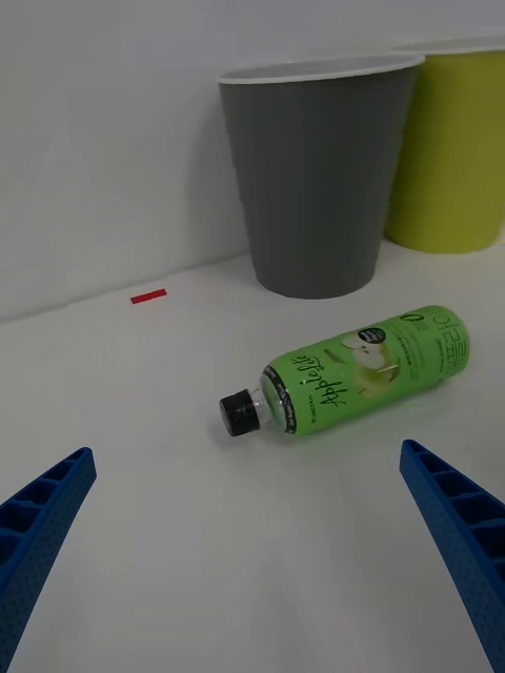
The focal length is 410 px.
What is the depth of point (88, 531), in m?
0.278
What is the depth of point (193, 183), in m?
0.522
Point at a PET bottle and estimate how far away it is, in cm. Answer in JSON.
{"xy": [358, 368], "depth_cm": 30.5}
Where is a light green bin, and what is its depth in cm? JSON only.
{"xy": [451, 147], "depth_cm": 45.6}
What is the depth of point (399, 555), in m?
0.245
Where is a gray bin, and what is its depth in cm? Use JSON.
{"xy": [316, 179], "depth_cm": 39.4}
